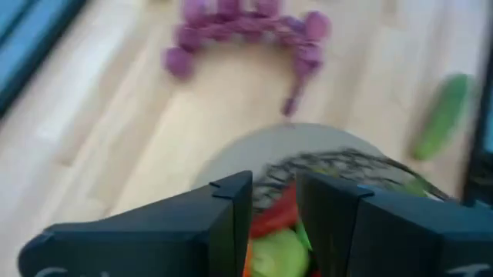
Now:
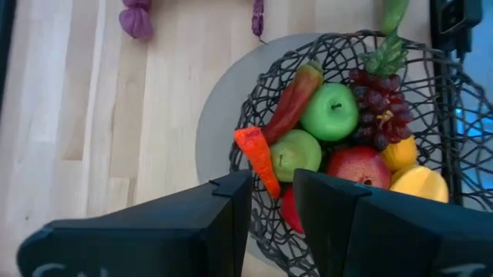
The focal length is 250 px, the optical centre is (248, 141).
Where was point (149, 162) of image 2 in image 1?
[131, 196]
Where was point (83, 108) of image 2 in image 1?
[96, 119]
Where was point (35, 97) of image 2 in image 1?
[59, 91]
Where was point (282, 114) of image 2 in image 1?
[277, 211]
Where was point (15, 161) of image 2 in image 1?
[11, 144]
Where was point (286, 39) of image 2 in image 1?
[312, 126]
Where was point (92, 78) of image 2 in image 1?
[118, 94]
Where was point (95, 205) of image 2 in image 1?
[60, 219]
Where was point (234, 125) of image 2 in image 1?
hidden
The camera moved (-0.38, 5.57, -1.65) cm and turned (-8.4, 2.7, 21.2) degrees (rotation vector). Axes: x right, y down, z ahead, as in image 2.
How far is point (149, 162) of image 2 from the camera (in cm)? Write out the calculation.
Same point in image 1: (131, 196)
Lens distortion: small
With the camera's turn undone = (131, 196) rotated by (8.4, -2.7, -21.2) degrees = (142, 200)
Parallax in y = 200 - 162 = 38 px
Pixels from centre = 200 - 141 = 59 px
Depth = (focal length * move down - pixels from centre * move ahead) / parallax = (250 * 5.57 - 59 * (-1.65)) / 38 = (1392.5 - (-97.35)) / 38 = 1489.85 / 38 = 39.2 cm
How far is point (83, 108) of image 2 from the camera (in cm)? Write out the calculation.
Same point in image 1: (96, 119)
Lens distortion: small
With the camera's turn undone = (96, 119) rotated by (8.4, -2.7, -21.2) degrees = (74, 143)
Parallax in y = 143 - 108 = 35 px
Pixels from centre = 143 - 141 = 2 px
Depth = (focal length * move down - pixels from centre * move ahead) / parallax = (250 * 5.57 - 2 * (-1.65)) / 35 = (1392.5 - (-3.3)) / 35 = 1395.8 / 35 = 39.9 cm
